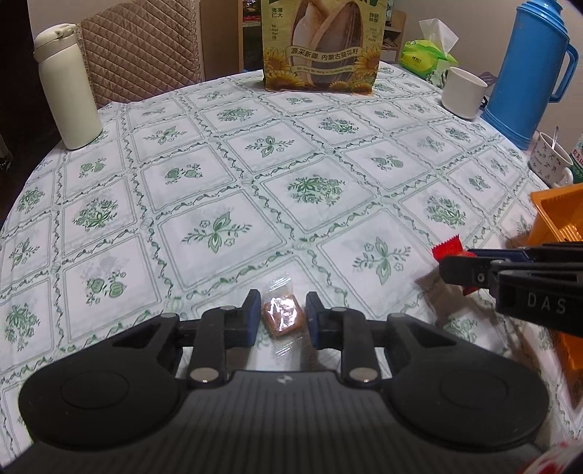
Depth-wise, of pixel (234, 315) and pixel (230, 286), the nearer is pixel (234, 315).
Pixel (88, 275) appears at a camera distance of 178 millimeters.
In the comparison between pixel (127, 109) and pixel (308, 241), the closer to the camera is pixel (308, 241).
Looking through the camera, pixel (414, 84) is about 485 millimeters away.
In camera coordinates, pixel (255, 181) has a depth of 252 millimeters.
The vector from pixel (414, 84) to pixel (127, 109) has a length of 569 millimeters.
